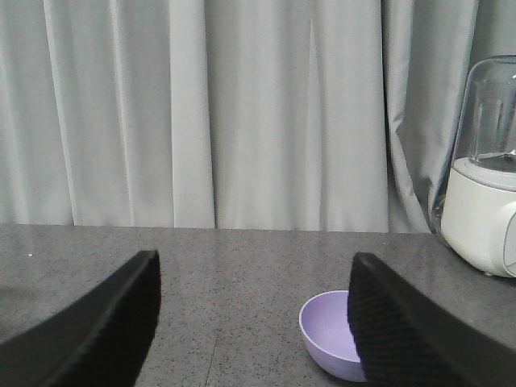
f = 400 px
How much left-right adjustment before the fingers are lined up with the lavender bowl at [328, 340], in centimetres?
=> right 9.6 cm
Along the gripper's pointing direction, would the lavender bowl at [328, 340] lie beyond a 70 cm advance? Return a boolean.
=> false
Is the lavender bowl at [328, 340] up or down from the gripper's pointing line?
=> down
